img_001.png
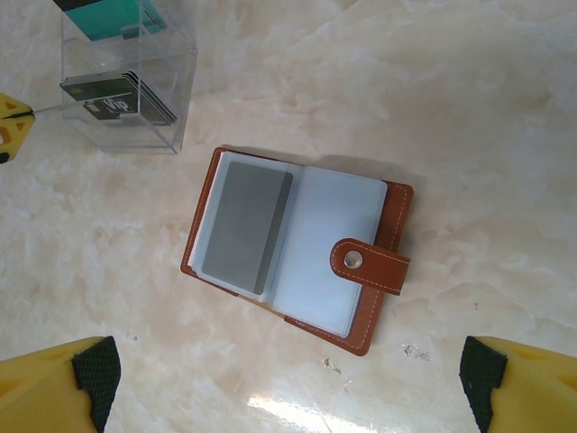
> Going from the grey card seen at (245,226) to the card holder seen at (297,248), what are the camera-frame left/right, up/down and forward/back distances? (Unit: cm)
right by 3.6cm, down by 1.4cm, back by 2.2cm
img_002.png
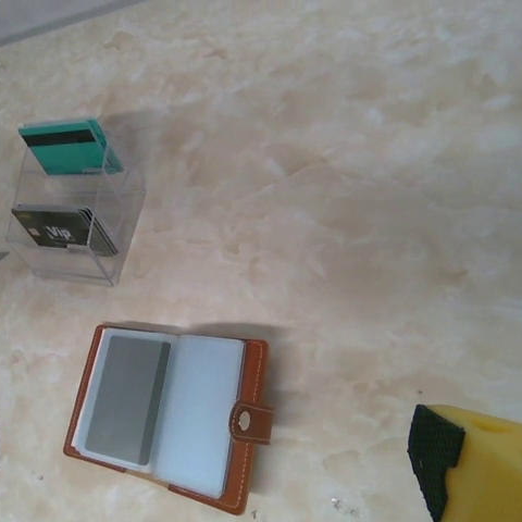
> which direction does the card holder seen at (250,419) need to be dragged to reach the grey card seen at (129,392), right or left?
left
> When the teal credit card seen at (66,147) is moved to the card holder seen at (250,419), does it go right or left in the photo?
right
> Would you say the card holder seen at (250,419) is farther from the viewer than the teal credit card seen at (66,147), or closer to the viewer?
closer
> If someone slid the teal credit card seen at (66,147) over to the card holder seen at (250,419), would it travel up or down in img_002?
down
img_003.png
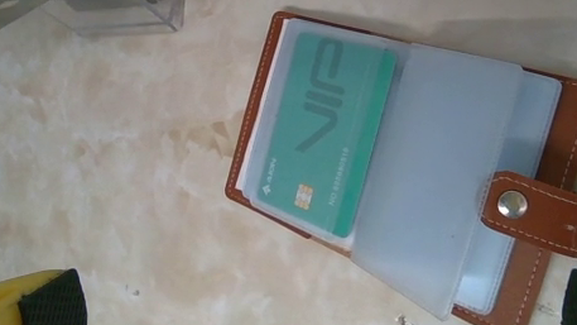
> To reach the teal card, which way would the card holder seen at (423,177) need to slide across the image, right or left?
left
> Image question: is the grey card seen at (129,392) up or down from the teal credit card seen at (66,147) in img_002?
down
